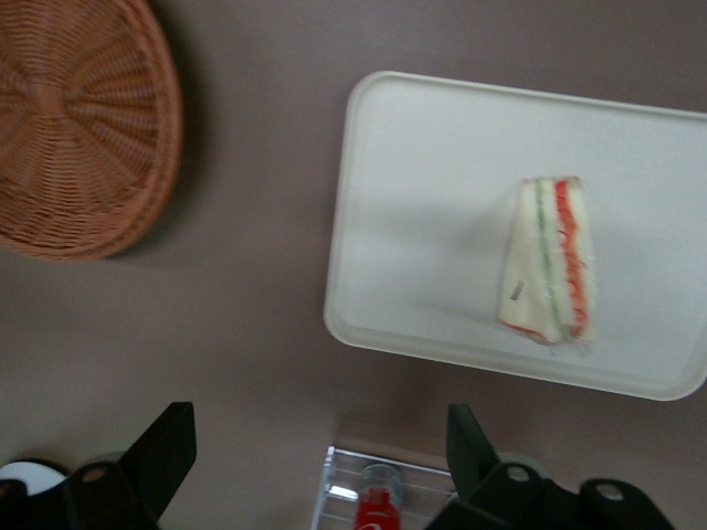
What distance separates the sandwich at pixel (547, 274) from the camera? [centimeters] 39.6 centimeters
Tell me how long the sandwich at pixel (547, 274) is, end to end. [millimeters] 162 millimeters
